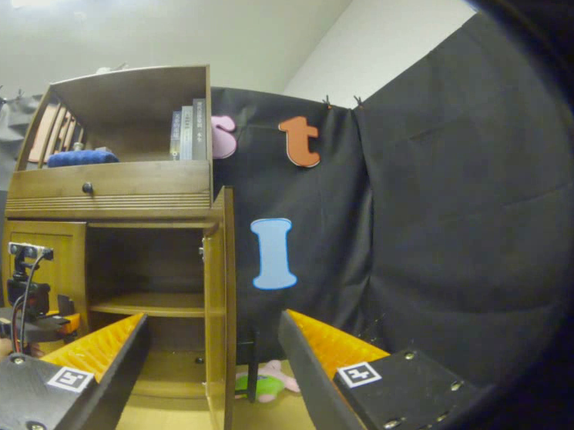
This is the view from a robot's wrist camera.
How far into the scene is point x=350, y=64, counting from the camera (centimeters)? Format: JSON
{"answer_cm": 144.8}

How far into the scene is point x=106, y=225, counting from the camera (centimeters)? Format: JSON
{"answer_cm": 41.8}

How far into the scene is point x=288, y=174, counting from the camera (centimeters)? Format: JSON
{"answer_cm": 105.4}

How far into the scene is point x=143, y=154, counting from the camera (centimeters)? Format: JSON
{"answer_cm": 82.9}

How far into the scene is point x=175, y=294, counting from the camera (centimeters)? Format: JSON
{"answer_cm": 69.1}

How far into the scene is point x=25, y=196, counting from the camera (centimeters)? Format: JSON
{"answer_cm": 33.2}

